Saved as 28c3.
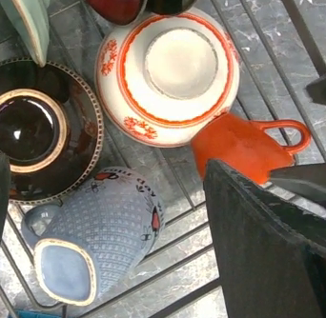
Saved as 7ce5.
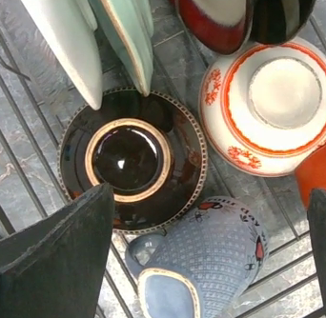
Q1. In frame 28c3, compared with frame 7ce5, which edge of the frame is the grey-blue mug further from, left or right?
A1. right

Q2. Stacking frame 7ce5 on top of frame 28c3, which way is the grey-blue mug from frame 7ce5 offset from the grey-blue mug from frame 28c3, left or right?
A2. right

